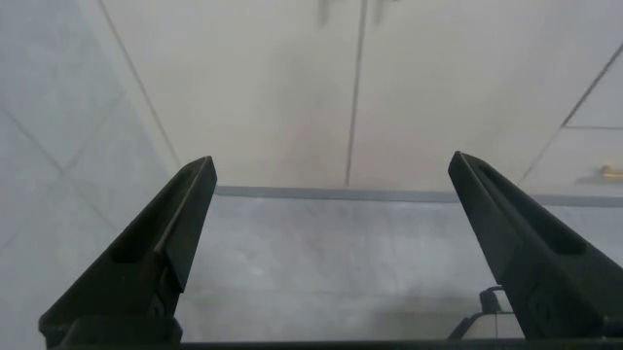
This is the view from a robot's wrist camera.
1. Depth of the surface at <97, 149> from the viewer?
51.5 cm
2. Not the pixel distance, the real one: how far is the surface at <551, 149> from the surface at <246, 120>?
62.5 cm
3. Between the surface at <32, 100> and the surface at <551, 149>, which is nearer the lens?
the surface at <32, 100>
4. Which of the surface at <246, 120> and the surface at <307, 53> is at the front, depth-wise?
the surface at <307, 53>
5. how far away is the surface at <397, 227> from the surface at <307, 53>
50.1 cm
